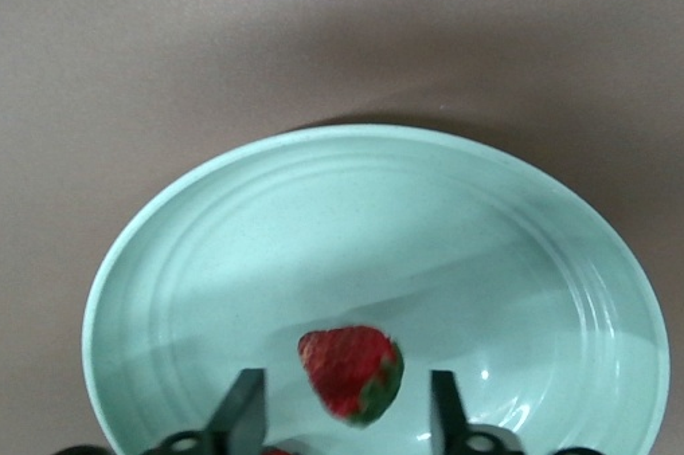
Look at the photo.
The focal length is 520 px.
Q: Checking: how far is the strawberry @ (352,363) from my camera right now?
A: roughly 164 millimeters
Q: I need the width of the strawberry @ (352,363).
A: roughly 30 millimeters
